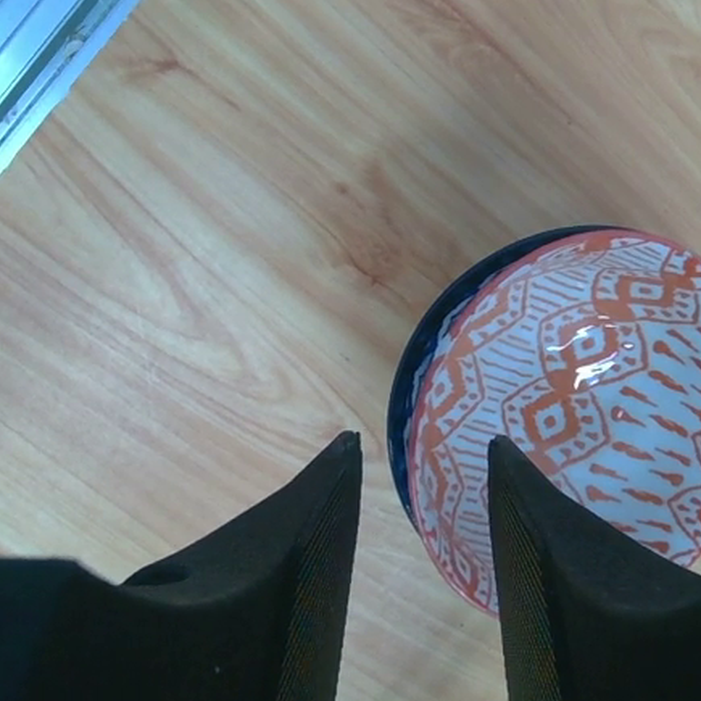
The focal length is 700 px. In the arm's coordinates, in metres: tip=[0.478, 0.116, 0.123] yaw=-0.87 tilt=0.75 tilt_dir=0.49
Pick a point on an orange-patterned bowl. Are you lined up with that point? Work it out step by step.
Orange-patterned bowl: at (595, 358)
Where the gripper would land, going straight down: (394, 404)
Offset right in the image ≈ 0.057 m
Offset up in the image ≈ 0.012 m
Image right, in the arm's axes = (cos(yaw), sin(yaw)) = (cos(-0.87), sin(-0.87)) = (0.645, -0.764)
Image up, in the arm's axes = (-sin(yaw), cos(yaw)) = (0.764, 0.645)
Move = offset right × image right + offset up × image up = 0.057 × (0.645, -0.764) + 0.012 × (0.764, 0.645) = (0.046, -0.036) m
Target = tip + move = (0.478, 0.116) + (0.046, -0.036) = (0.524, 0.080) m
Distance to move = √(0.046² + (-0.036)²) = 0.058 m
Lined up (within 0.02 m)? 0.058 ≥ 0.02, so no
